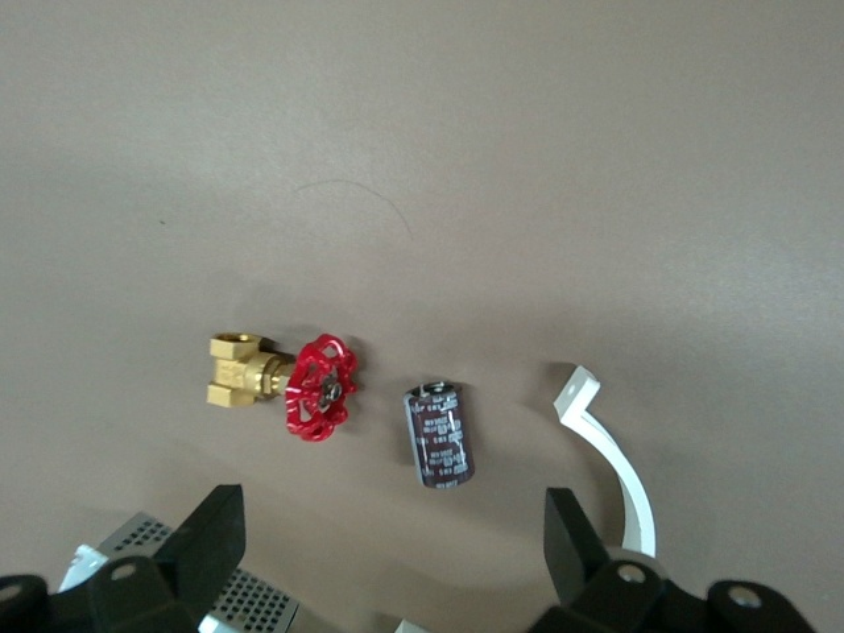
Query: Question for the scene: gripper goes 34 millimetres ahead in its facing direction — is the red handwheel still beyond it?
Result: yes
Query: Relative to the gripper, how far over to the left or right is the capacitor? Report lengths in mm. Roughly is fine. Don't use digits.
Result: nineteen millimetres right
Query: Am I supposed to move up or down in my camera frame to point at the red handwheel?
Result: up
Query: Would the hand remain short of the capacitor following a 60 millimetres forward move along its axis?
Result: yes
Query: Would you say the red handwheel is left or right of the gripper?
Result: left
